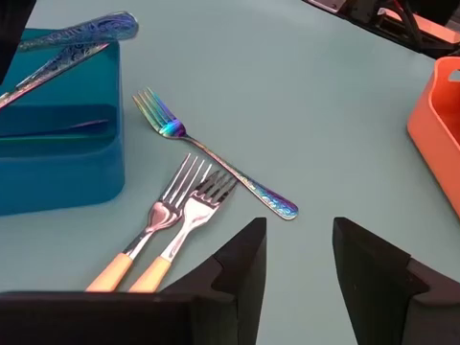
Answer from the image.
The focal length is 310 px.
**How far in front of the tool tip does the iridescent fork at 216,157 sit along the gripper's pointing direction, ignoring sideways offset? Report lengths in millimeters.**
169 millimeters

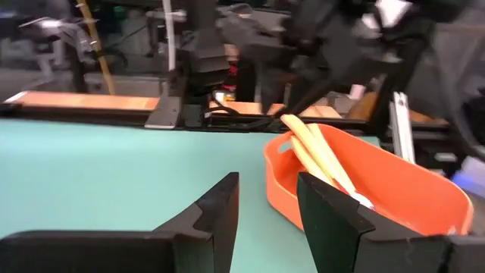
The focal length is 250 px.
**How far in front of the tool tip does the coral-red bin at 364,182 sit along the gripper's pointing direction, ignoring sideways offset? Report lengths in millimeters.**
208 millimeters

